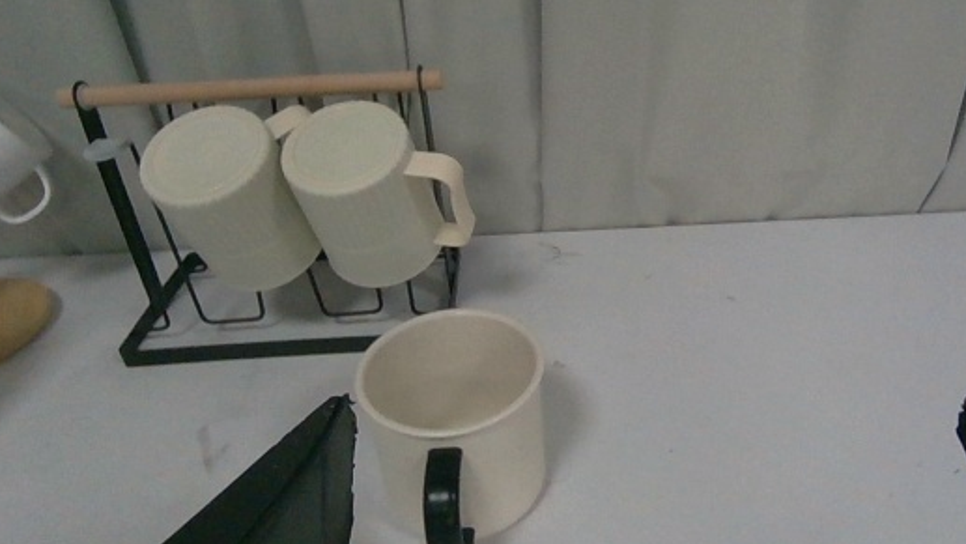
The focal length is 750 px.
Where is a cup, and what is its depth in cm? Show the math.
Position in the image: (449, 382)
Endpoints: (431, 315), (495, 532)
Span in the image = √((495 − 431)² + (532 − 315)²) = 226 px
Actual span ≈ 12.1 cm
Distance = focal length × actual span ÷ span in the image = 750 × 12.1 ÷ 226 = 40.2 cm
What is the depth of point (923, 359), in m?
0.52
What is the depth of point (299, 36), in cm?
53.6
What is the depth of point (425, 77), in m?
0.48
